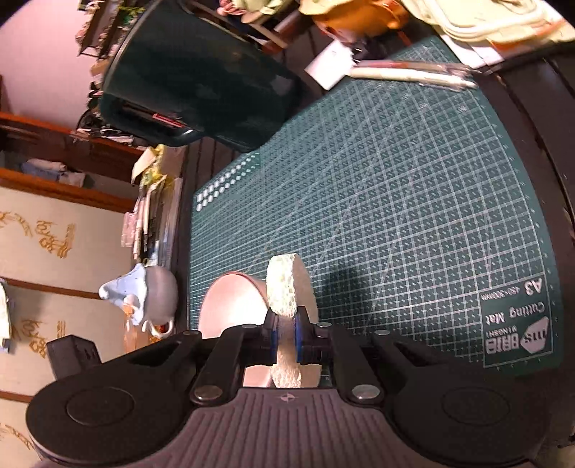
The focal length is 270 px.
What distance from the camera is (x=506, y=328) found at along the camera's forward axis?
0.391 feet

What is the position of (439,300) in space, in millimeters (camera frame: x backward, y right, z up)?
(-157, 102, -33)

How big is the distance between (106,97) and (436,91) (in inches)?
15.06

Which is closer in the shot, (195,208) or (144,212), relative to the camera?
(195,208)

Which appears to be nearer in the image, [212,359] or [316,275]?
[212,359]

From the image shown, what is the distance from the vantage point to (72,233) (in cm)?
137.4

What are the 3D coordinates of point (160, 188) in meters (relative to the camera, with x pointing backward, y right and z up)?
(-0.496, -0.264, 0.127)

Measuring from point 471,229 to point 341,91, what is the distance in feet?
0.66

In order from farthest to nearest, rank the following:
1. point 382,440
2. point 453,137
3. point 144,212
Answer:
point 144,212 → point 453,137 → point 382,440

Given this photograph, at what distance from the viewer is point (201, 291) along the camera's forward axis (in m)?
0.38

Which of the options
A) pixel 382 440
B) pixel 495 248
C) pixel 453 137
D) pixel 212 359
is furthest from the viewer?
pixel 453 137

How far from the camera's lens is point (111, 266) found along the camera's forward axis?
5.035ft

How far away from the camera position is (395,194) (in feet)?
0.64

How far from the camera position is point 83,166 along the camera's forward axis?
7.285 feet

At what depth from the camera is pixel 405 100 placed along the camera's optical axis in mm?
195

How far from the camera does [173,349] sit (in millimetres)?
76

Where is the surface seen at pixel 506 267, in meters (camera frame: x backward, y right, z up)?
(-0.126, 0.137, -0.011)

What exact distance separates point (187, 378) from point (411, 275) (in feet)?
0.53

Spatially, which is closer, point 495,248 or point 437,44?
point 495,248

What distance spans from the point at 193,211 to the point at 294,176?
0.24 metres

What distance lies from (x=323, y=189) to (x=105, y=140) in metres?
2.24

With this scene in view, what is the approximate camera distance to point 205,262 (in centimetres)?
38.8

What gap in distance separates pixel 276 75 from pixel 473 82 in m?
0.23
